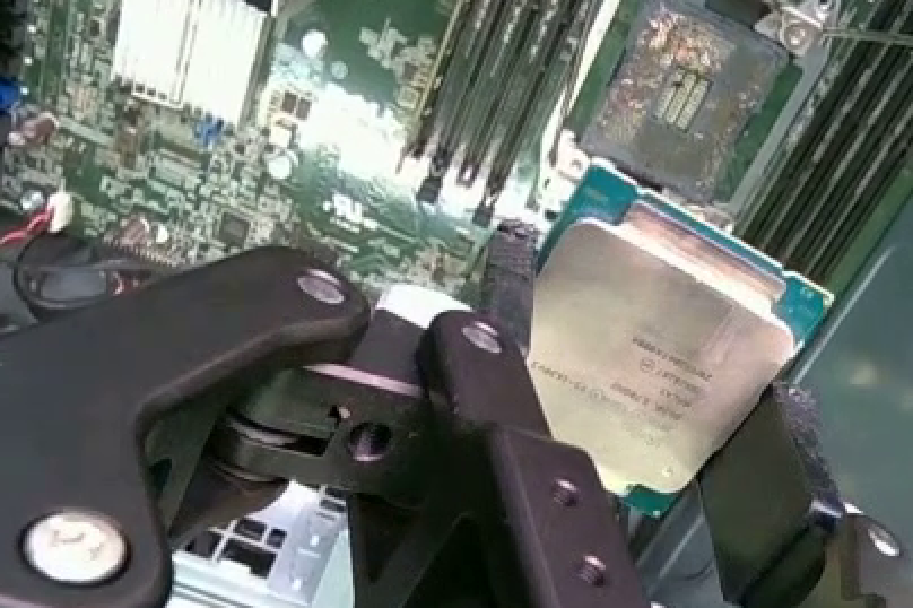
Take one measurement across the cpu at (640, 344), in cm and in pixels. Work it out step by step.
Real size: about 4.2 cm
Endpoints: (533, 280), (750, 410)
Size in pixels = sqrt((750 - 533)^2 + (410 - 280)^2) = 253 px
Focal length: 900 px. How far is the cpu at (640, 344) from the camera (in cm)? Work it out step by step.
Depth = focal length * real size / size in pixels = 900 * 4.2 / 253 = 14.9 cm
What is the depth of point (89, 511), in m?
0.063
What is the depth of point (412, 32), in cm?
29.8
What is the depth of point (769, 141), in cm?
31.2
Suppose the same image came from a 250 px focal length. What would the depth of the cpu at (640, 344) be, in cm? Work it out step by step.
Depth = focal length * real size / size in pixels = 250 * 4.2 / 253 = 4.2 cm
